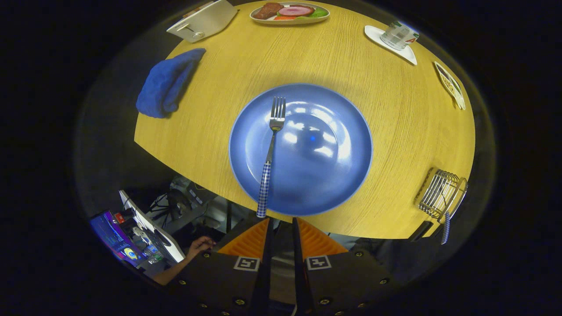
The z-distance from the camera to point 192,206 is 1041 millimeters.
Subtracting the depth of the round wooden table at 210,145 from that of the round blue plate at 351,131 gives -54 millimeters.
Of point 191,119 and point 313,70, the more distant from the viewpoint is point 191,119.
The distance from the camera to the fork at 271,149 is 212 millimeters.
